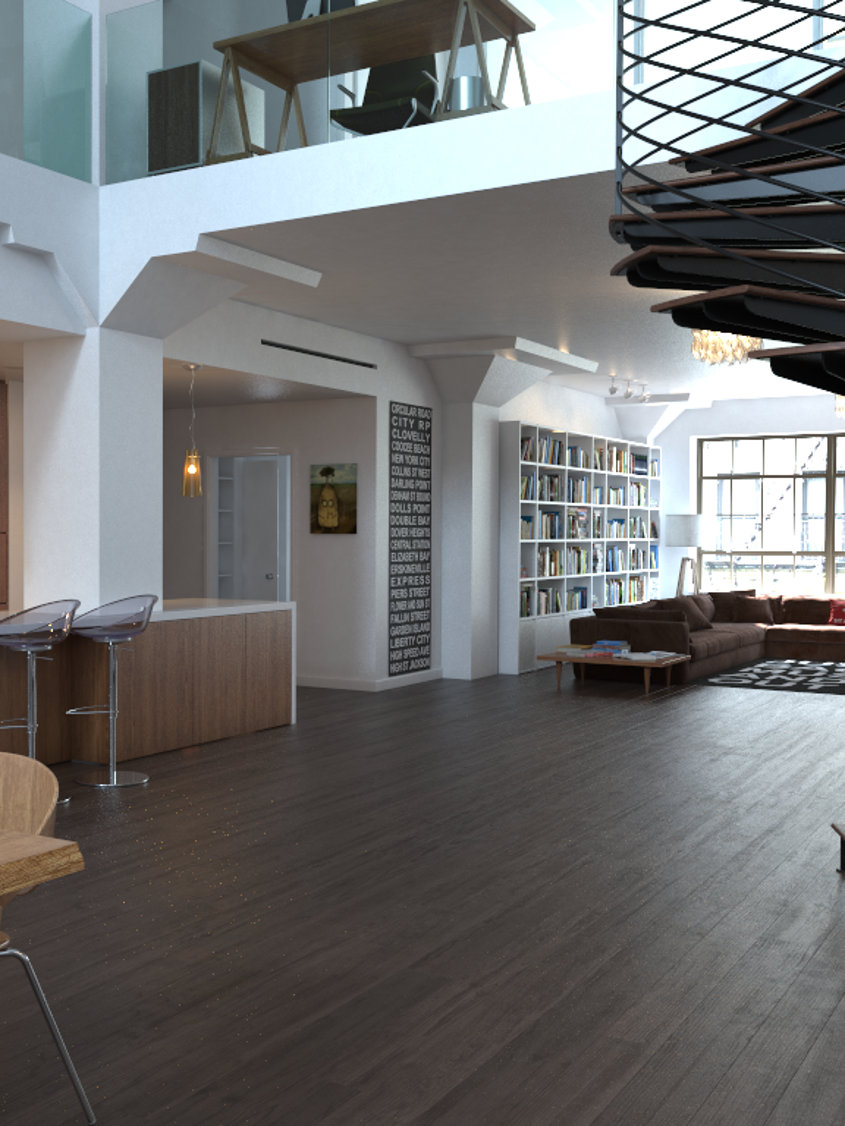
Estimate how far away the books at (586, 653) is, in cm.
1145.2
